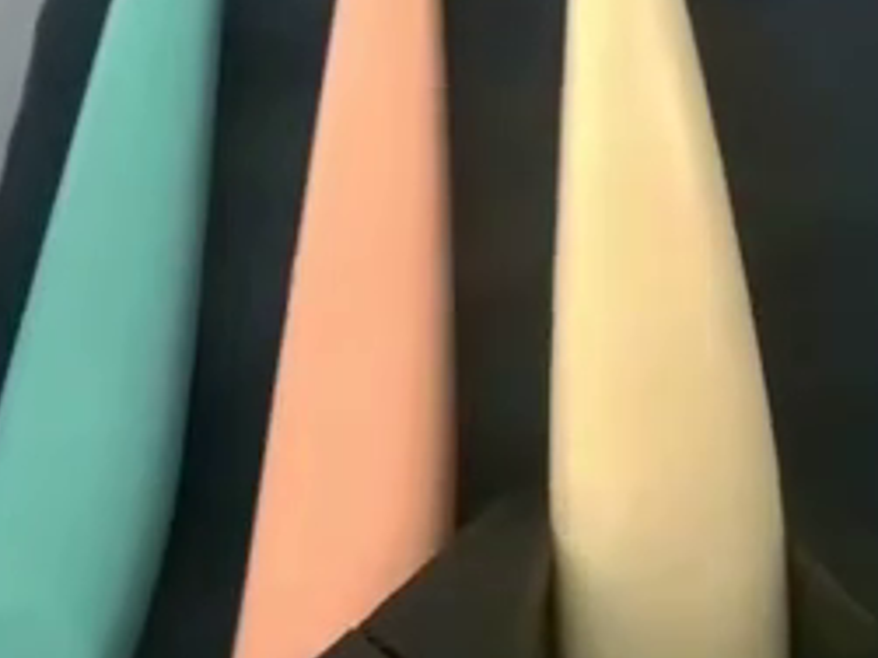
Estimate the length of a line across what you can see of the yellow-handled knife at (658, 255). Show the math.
Actual size ≈ 1.7 cm
Opposite edges: (554, 258), (739, 253)
Size in the image = sqrt((739 - 554)^2 + (258 - 253)^2) = 185 px
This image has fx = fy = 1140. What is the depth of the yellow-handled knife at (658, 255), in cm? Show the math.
Distance from the camera = focal length * actual size / size in the image = 1140 * 1.7 / 185 = 10.5 cm
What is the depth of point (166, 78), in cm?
13.1
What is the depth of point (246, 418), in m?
0.12
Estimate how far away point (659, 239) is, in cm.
10.2
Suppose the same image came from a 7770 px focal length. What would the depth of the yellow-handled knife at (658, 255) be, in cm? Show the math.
Distance from the camera = focal length * actual size / size in the image = 7770 * 1.7 / 185 = 71.4 cm
